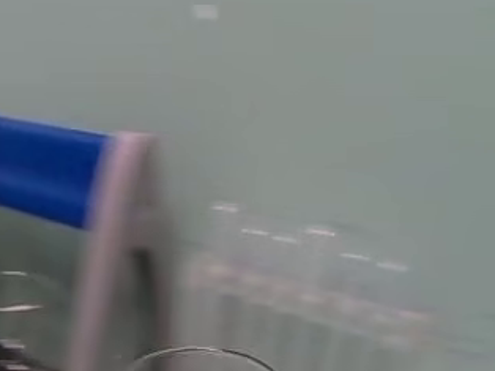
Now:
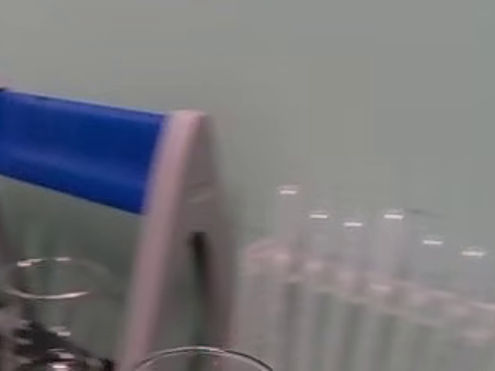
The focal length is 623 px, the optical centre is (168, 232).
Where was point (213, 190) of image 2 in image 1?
[157, 207]
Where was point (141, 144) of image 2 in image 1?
[84, 163]
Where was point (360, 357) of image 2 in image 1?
[294, 364]
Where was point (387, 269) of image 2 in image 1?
[316, 281]
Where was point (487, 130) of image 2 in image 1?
[405, 154]
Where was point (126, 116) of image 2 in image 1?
[74, 136]
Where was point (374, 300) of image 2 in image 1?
[306, 310]
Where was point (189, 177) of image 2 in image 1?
[134, 195]
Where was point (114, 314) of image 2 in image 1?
[63, 327]
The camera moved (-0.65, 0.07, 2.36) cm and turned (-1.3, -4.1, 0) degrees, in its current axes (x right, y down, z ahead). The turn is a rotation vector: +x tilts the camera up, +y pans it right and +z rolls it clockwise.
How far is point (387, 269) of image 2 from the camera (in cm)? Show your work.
Match in image 1: (316, 281)
Lens distortion: small
Without the rotation = (316, 281) rotated by (1.3, 4.1, 0) degrees = (364, 268)
Disparity in x = 364 - 387 = -23 px
Pixels from centre = 364 - 168 = 196 px
Depth = (focal length × move right - pixels from centre × move ahead) / disparity = (623 × (-0.65) - 196 × 2.36) / (-23) = (-404.95 - 462.56) / (-23) = -867.51 / (-23) = 37.7 cm
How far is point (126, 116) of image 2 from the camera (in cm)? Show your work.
Match in image 1: (74, 136)
Lens distortion: small
Without the rotation = (74, 136) rotated by (1.3, 4.1, 0) degrees = (119, 122)
Disparity in x = 119 - 126 = -7 px, too small to triangulate
Depth by eye ≈ 42.7 cm
